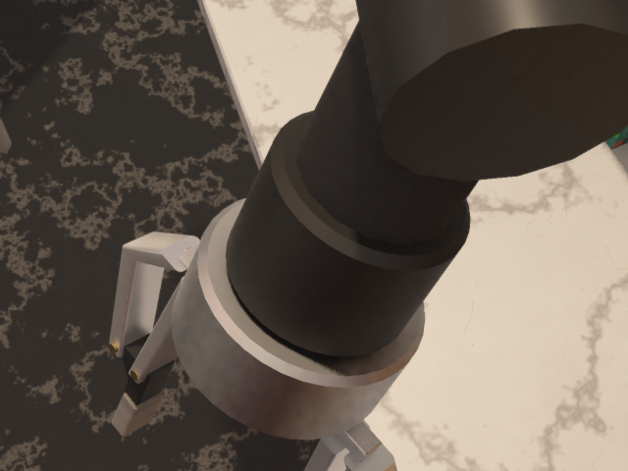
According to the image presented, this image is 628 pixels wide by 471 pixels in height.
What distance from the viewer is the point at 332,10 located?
875 mm

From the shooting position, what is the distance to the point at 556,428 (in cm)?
72.2

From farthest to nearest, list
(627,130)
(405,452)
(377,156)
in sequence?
(627,130) > (405,452) > (377,156)

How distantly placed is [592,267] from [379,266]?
516 mm

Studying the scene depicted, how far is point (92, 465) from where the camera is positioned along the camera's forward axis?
4.692 ft

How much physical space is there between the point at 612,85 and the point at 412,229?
7.3cm

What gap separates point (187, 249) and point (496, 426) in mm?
395

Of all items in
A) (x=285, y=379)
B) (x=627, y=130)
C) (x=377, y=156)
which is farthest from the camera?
(x=627, y=130)

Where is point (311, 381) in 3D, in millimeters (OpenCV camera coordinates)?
(-1, 45, 324)

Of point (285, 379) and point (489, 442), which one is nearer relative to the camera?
point (285, 379)

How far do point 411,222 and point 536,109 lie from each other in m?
0.06

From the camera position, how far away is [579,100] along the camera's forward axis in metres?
0.25

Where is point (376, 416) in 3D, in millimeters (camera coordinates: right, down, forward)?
(42, 123, 723)

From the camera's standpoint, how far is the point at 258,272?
0.32 m

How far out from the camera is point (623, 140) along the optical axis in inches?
32.16

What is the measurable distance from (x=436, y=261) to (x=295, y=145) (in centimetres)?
5.3

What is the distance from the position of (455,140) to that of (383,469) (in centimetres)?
14.6

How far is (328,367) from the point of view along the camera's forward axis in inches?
12.89

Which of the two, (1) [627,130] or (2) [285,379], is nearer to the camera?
(2) [285,379]

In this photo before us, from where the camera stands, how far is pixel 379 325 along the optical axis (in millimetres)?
320

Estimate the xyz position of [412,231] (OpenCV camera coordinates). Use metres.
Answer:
(0.028, -0.001, 0.297)

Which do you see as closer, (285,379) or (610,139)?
(285,379)

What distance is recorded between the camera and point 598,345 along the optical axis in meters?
0.75
